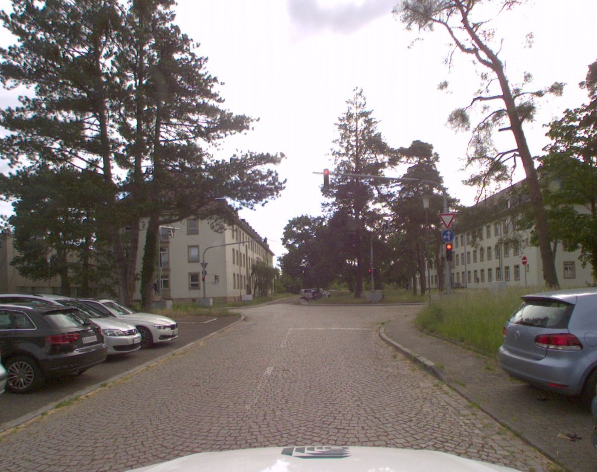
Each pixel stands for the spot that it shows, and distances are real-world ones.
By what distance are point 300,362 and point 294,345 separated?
287 cm

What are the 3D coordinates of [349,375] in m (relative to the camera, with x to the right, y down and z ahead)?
(0.91, 2.44, 7.09)

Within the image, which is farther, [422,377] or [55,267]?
[55,267]

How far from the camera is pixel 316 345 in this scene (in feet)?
36.7

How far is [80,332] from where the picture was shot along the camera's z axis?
289 inches

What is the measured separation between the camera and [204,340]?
14316 millimetres

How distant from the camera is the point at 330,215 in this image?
50.4 m

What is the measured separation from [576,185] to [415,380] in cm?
2938

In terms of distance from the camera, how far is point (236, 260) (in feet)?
197

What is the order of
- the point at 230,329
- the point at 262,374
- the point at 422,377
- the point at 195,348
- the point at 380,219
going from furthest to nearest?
the point at 380,219
the point at 230,329
the point at 195,348
the point at 262,374
the point at 422,377

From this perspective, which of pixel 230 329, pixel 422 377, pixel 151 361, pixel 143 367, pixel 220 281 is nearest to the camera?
pixel 422 377

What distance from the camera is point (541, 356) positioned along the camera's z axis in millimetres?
4883

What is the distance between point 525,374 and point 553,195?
26230mm

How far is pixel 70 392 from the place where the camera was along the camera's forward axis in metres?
6.70

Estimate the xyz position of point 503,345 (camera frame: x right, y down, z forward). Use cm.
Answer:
(304, 160, 588)

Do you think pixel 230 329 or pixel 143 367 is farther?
pixel 230 329

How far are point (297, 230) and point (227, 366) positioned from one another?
185 ft

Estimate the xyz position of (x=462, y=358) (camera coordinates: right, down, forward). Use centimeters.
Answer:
(325, 238, 784)

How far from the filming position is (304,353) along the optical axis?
9710 millimetres

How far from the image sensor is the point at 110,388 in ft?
23.0

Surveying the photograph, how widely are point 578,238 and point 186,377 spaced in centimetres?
2815

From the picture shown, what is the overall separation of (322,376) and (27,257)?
172 ft

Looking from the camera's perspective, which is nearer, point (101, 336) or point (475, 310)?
point (101, 336)
